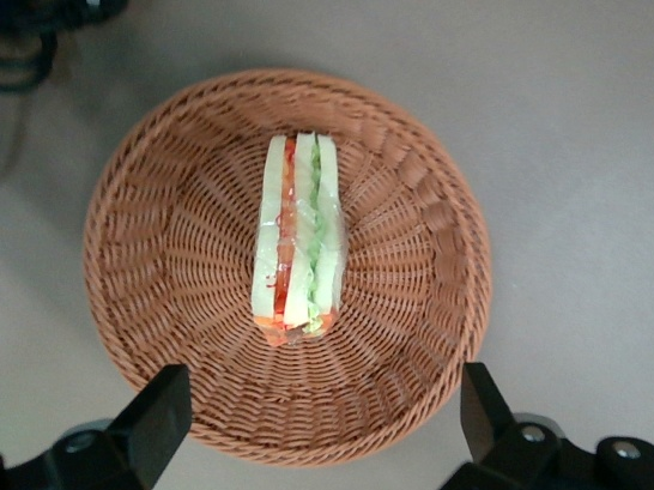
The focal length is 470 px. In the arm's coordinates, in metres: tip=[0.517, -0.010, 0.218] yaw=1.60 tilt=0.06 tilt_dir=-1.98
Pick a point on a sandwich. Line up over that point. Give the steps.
Sandwich: pixel (300, 237)
Where the gripper would land: (383, 248)
Error right in the image ≈ -0.045 m
Error up in the image ≈ 0.023 m
Image right, in the arm's axes = (cos(yaw), sin(yaw)) = (cos(1.60), sin(1.60)) = (-0.029, 1.000)
Image up, in the arm's axes = (-sin(yaw), cos(yaw)) = (-1.000, -0.029)
Move = error right × image right + error up × image up = -0.045 × (-0.029, 1.000) + 0.023 × (-1.000, -0.029) = (-0.022, -0.046) m
Goal = tip + move = (0.517, -0.010) + (-0.022, -0.046) = (0.495, -0.056) m
Distance to move = √((-0.022)² + (-0.046)²) = 0.051 m
Lined up already (within 0.02 m)? 0.051 ≥ 0.02, so no
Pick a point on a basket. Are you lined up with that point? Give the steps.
Basket: pixel (155, 283)
Where the gripper would land: (383, 248)
Error right in the image ≈ -0.185 m
Error up in the image ≈ -0.030 m
Image right, in the arm's axes = (cos(yaw), sin(yaw)) = (cos(1.60), sin(1.60)) = (-0.029, 1.000)
Image up, in the arm's axes = (-sin(yaw), cos(yaw)) = (-1.000, -0.029)
Move = error right × image right + error up × image up = -0.185 × (-0.029, 1.000) + (-0.030) × (-1.000, -0.029) = (0.035, -0.184) m
Goal = tip + move = (0.517, -0.010) + (0.035, -0.184) = (0.552, -0.194) m
Distance to move = √(0.035² + (-0.184)²) = 0.187 m
Lined up (within 0.02 m)? 0.187 ≥ 0.02, so no
